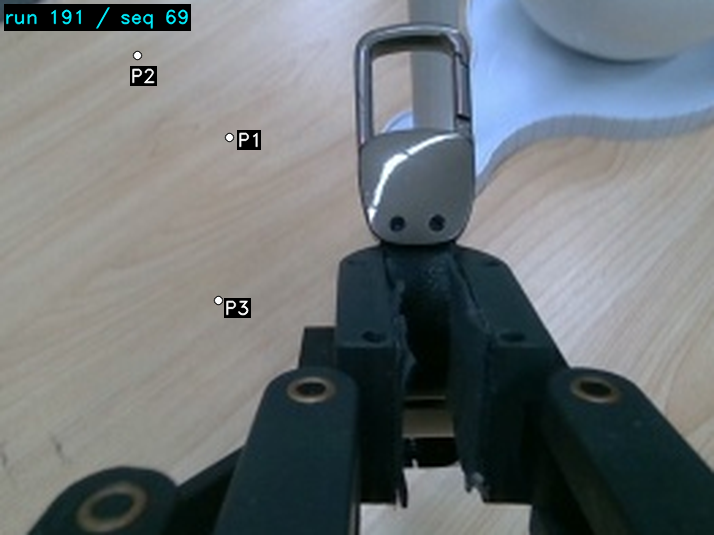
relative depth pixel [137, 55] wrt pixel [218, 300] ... 4 inches.
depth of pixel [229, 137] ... 13 inches.
